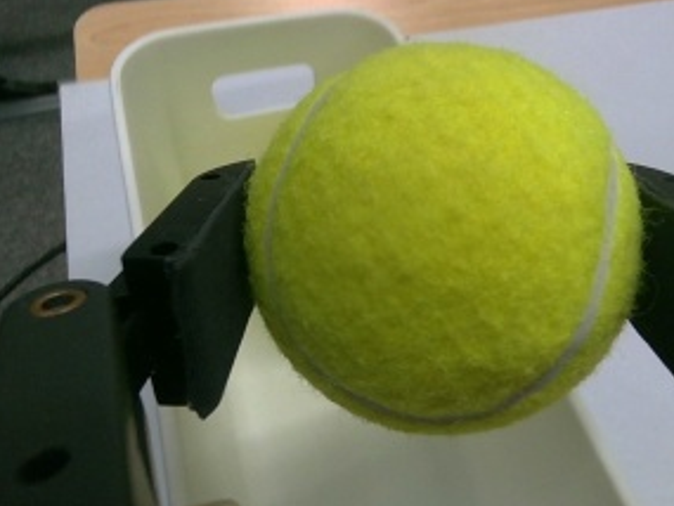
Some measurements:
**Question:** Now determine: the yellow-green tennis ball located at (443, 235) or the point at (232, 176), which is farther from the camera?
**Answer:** point at (232, 176)

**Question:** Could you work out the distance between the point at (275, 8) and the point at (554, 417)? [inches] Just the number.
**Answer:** 13.6

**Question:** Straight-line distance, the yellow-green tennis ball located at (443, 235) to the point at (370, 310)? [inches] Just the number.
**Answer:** 0.7

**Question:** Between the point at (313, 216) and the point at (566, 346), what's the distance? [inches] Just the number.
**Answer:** 1.8

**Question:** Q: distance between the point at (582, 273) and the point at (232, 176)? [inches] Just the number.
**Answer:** 2.6

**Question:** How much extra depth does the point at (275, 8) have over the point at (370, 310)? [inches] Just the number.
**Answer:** 11.7

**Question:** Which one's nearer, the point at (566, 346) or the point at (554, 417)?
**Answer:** point at (566, 346)

